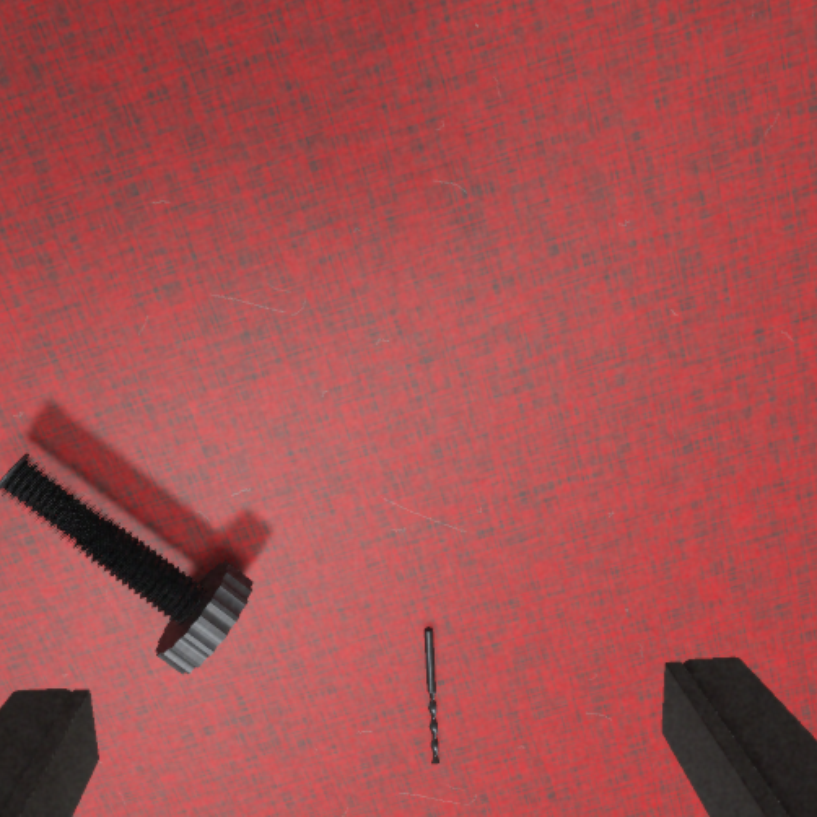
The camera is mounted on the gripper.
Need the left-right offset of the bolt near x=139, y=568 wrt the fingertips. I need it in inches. 3.0 inches left
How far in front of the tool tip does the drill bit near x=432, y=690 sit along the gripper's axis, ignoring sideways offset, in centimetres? approximately 17.8 centimetres
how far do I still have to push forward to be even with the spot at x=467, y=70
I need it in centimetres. approximately 16.9 centimetres
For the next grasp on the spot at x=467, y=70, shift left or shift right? right
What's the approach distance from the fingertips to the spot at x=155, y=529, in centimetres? approximately 17.7 centimetres
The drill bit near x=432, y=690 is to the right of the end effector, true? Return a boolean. true
